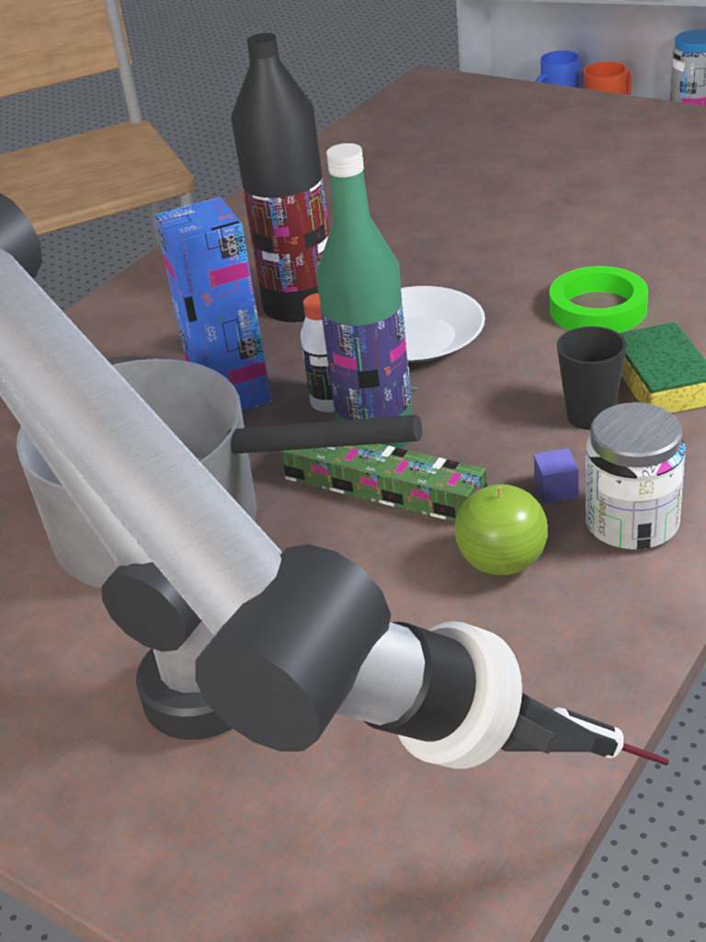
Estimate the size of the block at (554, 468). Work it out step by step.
Real size ≈ 4.6 cm
Opposite edges: (552, 451), (560, 501)
Apparent size = √((560 − 552)² + (501 − 451)²) = 51 px
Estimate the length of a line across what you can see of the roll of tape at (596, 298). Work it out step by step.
Real size ≈ 10.4 cm
Opposite edges: (549, 296), (647, 301)
Apparent size = √((647 − 549)² + (301 − 296)²) = 98 px
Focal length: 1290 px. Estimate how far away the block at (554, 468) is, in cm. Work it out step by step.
Depth = focal length × real size / apparent size = 1290 × 4.6 / 51 = 116.4 cm
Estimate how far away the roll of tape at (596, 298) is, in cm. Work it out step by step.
Depth = focal length × real size / apparent size = 1290 × 10.4 / 98 = 136.9 cm
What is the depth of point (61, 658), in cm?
108.3
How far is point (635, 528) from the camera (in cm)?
109.3
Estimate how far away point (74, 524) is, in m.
1.102
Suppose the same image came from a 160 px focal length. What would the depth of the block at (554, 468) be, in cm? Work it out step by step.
Depth = focal length × real size / apparent size = 160 × 4.6 / 51 = 14.4 cm
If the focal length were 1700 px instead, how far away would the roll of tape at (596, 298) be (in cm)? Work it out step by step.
Depth = focal length × real size / apparent size = 1700 × 10.4 / 98 = 180.4 cm
